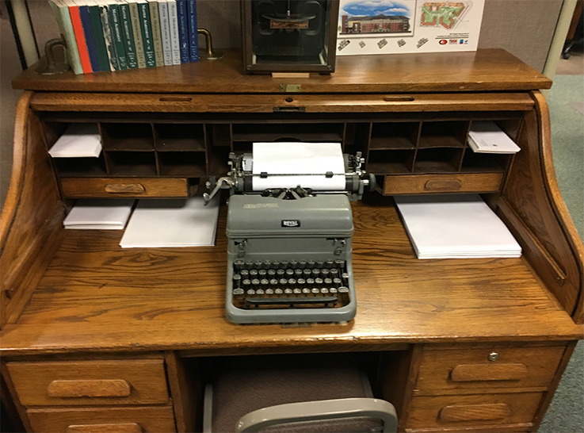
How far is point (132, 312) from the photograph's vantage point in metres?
1.19

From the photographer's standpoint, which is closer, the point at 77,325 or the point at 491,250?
the point at 77,325

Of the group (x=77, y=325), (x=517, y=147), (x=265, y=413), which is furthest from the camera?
(x=517, y=147)

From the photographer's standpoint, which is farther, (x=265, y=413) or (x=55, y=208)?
(x=55, y=208)

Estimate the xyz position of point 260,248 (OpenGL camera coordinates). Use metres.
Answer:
(-0.08, -0.08, -1.22)

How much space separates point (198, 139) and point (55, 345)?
673 millimetres

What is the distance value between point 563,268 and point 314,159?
2.30ft

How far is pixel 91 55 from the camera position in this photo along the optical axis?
1340mm

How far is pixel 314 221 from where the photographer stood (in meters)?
1.19

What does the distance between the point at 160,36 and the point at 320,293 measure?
851 millimetres

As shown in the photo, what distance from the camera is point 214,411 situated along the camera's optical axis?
133 centimetres

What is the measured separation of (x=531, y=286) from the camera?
130cm

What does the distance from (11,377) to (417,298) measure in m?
1.02

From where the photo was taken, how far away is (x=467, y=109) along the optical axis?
1342 millimetres

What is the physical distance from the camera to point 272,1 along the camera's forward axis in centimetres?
133

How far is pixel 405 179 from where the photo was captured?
1464mm

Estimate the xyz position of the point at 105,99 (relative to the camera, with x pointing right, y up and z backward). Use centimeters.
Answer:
(-50, 31, -129)

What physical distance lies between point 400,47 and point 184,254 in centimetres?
95

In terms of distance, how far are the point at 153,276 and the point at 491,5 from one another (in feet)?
4.58

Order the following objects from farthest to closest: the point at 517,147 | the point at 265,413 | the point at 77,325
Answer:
the point at 517,147 > the point at 77,325 > the point at 265,413

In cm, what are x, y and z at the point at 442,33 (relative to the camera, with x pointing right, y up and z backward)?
(49, 59, -156)

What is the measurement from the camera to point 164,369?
1180 mm

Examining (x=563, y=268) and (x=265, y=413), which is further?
(x=563, y=268)
